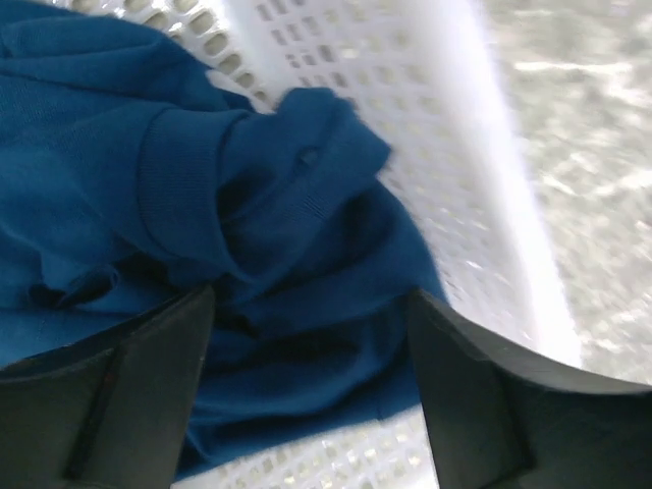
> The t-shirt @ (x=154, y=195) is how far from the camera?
12.1 cm
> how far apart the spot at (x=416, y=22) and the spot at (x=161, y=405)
19.9 cm
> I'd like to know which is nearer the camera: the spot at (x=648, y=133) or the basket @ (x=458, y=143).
the basket @ (x=458, y=143)
